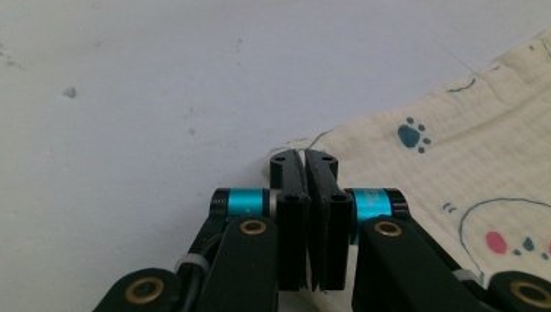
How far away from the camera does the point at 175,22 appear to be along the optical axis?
0.176 metres

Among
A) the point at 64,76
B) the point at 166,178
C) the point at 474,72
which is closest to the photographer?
the point at 166,178

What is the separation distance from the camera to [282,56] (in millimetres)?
169

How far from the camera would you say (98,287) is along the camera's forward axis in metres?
0.101

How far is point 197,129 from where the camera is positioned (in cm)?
13.9

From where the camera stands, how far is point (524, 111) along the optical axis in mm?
165

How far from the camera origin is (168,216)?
11.7cm

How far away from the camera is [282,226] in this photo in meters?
0.080

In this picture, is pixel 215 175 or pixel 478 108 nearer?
pixel 215 175

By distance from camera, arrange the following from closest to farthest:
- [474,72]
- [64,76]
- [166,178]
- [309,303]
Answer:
[309,303]
[166,178]
[64,76]
[474,72]

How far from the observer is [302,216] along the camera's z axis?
79 mm

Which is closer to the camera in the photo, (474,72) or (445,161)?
(445,161)

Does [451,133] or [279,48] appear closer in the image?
[451,133]

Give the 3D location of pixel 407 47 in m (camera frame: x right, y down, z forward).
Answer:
(0.076, -0.062, 0.184)

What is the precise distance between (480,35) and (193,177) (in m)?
0.192

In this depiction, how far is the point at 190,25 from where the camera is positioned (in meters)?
0.176

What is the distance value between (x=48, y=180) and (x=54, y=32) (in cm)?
9.0

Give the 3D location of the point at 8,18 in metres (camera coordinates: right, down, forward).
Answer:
(-0.142, -0.073, 0.166)

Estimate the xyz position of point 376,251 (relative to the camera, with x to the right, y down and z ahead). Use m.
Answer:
(0.021, 0.020, 0.066)

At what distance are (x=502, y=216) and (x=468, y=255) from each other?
0.026m

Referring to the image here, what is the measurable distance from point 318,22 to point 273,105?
0.071 metres

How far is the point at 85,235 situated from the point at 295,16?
15.7cm
